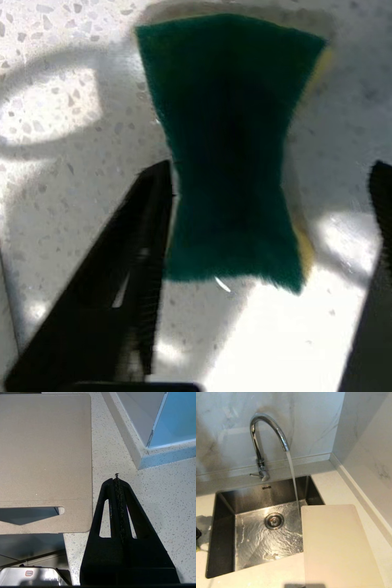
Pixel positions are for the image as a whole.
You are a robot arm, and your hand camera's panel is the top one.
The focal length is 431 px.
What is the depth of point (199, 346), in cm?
19.8
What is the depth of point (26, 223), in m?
0.17
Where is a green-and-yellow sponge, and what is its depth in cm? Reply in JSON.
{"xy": [229, 144], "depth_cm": 14.0}
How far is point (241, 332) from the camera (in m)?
0.19
